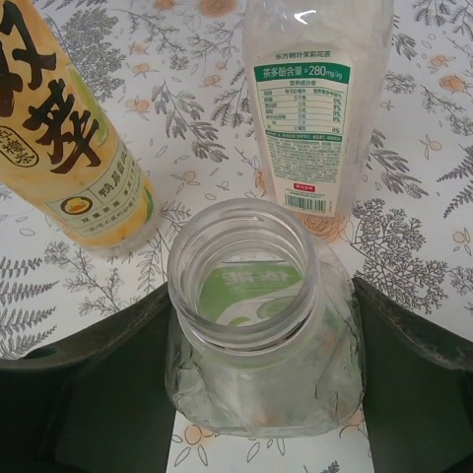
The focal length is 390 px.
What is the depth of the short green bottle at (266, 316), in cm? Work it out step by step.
Actual size ≈ 6.8 cm
Endpoints: (263, 436), (269, 202)
Size in the image = √((269 - 263)² + (436 - 202)²) = 234 px
Distance from the camera = focal length · actual size / size in the image = 390 · 6.8 / 234 = 11.3 cm
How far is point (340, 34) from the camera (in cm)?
14.6
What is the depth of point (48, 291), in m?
0.251
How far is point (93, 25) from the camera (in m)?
0.383
